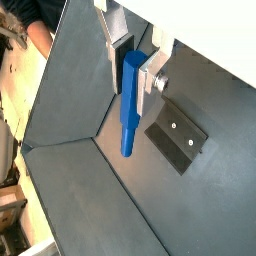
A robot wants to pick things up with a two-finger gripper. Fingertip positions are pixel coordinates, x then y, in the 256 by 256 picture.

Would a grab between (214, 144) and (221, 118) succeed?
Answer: No

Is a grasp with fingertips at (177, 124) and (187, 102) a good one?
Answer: Yes

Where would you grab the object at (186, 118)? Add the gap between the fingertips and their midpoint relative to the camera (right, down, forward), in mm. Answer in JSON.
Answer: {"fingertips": [[181, 123], [189, 109]], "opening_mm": 30, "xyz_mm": [141, -19, 366]}

